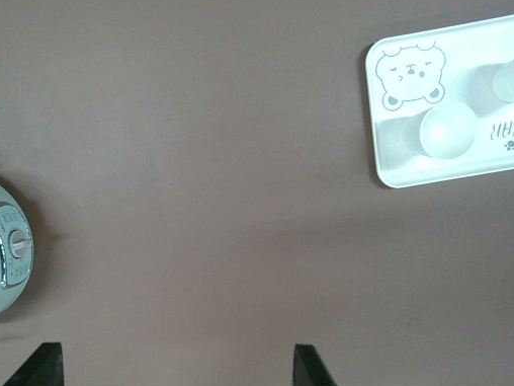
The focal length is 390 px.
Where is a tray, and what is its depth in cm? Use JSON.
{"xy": [447, 71], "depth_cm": 58.1}
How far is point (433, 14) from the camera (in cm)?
57.2
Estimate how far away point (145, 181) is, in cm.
61.9
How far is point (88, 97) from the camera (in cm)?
60.2
